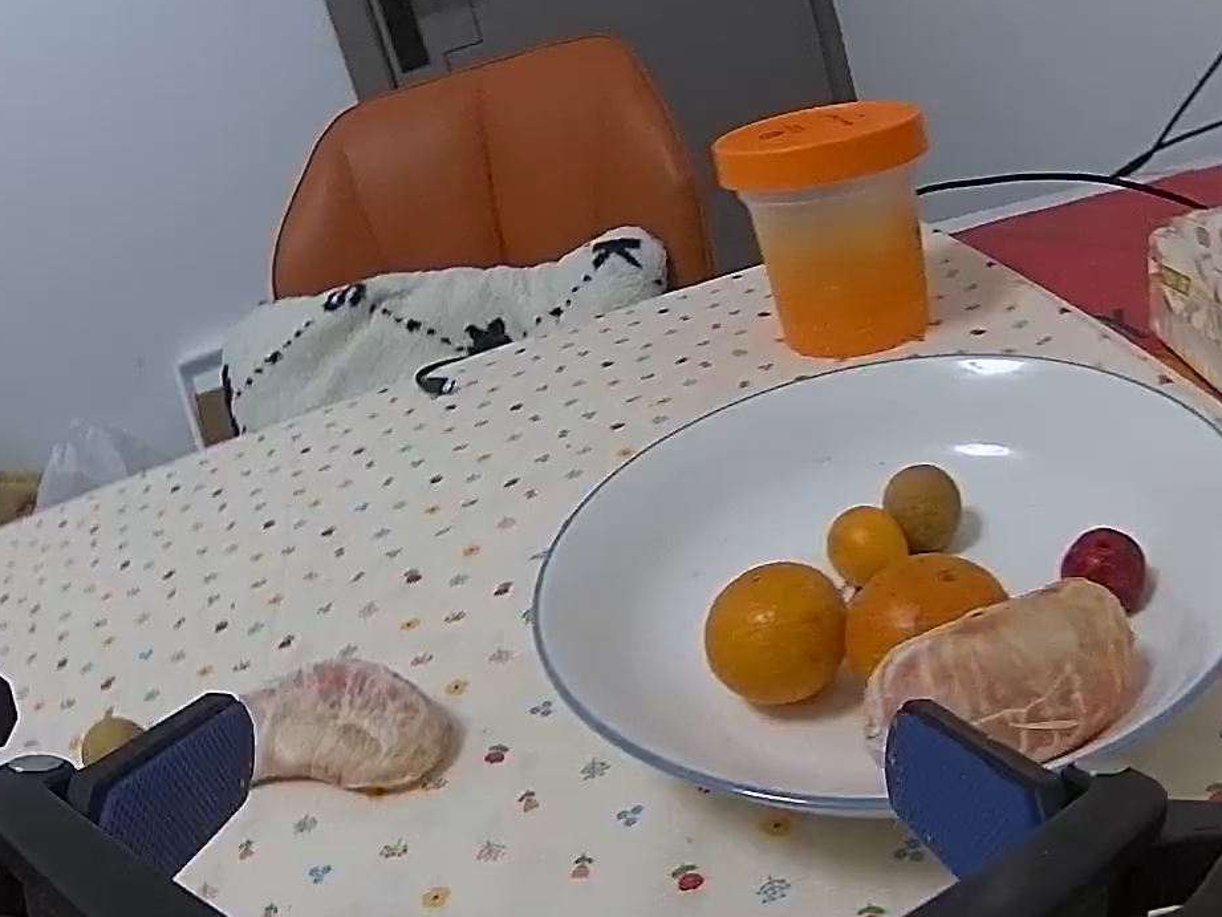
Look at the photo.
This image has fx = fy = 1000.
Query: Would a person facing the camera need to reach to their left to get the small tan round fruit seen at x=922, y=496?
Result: Yes
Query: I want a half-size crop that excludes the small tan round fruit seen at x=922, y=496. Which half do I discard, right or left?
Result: Right
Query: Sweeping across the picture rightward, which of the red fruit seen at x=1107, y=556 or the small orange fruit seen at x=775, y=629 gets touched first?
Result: The small orange fruit
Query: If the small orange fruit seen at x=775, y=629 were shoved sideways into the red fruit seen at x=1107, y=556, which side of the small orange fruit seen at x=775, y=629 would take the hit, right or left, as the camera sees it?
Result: Right
